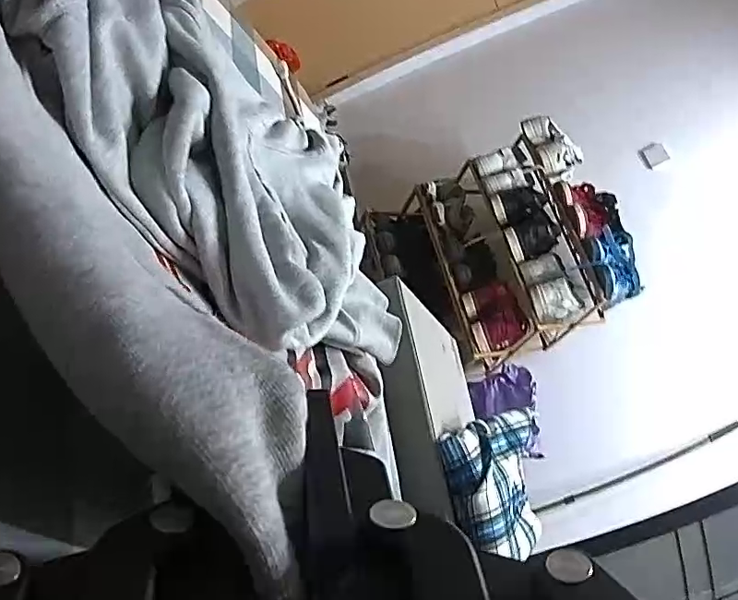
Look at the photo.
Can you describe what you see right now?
I see crumpled grey clothing close to my gripper, with a rack of shoes against a pale wall and some bags in the background.
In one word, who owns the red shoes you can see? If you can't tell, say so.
Unknown
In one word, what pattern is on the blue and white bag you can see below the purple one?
Plaid
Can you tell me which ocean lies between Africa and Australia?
The Indian Ocean lies between Africa and Australia.
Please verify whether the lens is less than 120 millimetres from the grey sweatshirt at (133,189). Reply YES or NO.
NO.
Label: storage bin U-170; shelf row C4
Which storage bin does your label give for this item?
Storage bin U-170
